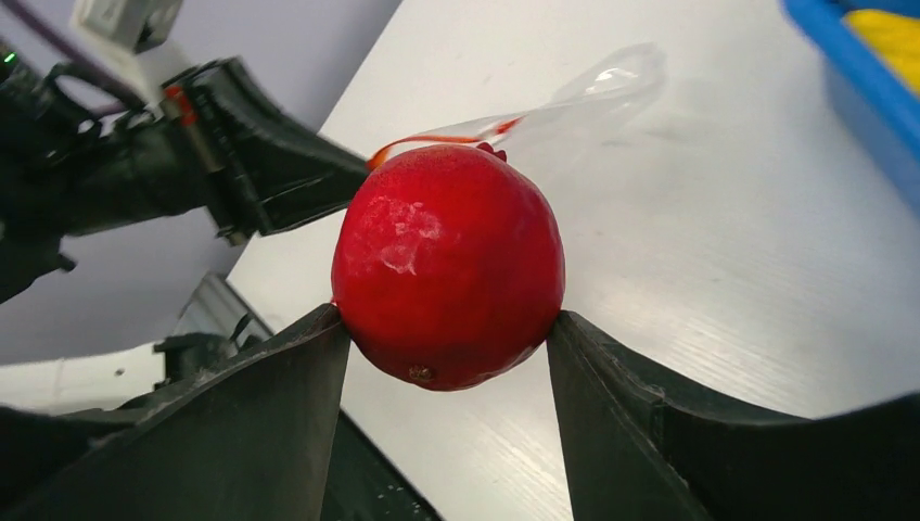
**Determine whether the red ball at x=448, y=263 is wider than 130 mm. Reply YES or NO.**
NO

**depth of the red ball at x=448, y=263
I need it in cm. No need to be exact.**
12 cm

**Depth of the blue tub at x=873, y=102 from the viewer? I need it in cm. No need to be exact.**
26 cm

